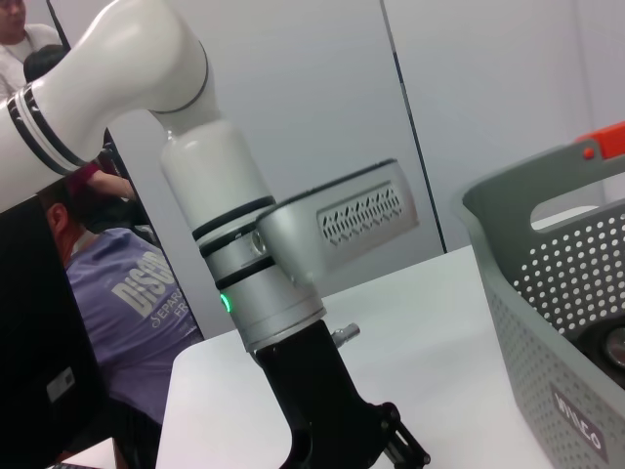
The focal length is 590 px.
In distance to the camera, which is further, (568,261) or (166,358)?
(166,358)

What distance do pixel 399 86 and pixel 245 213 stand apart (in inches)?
18.27

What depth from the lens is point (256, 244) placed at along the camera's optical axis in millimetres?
373

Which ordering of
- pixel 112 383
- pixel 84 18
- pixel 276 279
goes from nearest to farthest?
pixel 276 279
pixel 84 18
pixel 112 383

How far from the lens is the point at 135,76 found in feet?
1.164

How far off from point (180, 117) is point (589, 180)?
1.066ft

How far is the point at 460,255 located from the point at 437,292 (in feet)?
0.295

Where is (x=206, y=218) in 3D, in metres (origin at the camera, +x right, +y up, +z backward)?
(-0.072, 0.013, -0.382)

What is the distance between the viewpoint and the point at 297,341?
37.6 cm

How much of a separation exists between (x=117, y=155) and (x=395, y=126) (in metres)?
0.369

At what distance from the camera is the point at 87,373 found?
3.089 ft

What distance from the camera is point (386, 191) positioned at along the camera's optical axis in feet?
1.201

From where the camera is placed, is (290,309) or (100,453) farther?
(100,453)

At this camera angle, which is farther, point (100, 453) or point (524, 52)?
point (100, 453)

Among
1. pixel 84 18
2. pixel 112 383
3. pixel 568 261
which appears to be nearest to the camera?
pixel 568 261

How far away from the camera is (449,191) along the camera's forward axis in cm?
84.1

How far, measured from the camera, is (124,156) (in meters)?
0.779

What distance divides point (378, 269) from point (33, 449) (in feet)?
1.796

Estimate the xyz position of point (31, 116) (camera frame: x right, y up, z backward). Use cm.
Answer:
(-17.3, 7.3, -36.1)

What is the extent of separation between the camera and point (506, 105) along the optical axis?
2.597 feet

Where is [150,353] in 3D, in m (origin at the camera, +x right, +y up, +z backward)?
(-0.347, -0.238, -1.235)

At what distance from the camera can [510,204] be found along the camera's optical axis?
475 millimetres
